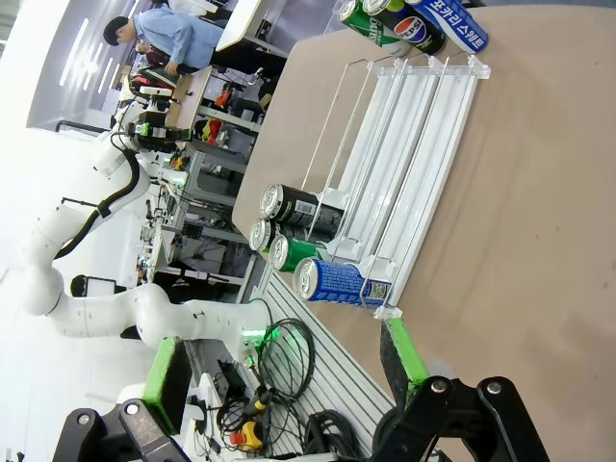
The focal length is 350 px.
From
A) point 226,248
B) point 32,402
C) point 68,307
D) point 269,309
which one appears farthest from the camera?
point 226,248

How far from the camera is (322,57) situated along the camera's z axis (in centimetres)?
79.3

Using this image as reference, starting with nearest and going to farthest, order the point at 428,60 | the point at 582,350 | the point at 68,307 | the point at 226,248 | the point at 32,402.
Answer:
the point at 582,350
the point at 428,60
the point at 68,307
the point at 32,402
the point at 226,248

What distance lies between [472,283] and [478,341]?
70mm

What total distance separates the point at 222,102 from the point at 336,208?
13.058 ft

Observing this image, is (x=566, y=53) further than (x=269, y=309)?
No

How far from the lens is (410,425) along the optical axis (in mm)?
80

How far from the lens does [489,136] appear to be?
394mm

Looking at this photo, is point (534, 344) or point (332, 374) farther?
point (332, 374)

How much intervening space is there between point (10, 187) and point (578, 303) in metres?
3.739

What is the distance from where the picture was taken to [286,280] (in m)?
0.721

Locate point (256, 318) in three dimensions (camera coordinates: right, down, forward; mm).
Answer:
(-156, 235, 1016)

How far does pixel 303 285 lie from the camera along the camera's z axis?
1.395 ft

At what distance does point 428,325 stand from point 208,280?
290.2cm

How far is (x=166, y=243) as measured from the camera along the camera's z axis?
9.261ft

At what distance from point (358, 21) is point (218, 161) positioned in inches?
89.10

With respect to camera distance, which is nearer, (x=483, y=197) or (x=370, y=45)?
(x=483, y=197)

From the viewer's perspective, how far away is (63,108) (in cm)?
372.2

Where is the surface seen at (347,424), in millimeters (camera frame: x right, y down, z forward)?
(86, 408, 691)

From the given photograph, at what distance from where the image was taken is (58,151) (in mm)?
2908

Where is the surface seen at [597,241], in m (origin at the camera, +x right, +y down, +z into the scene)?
(0.290, 0.002, 0.266)

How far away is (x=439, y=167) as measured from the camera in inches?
17.66

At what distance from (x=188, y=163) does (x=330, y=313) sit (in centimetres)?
244.6
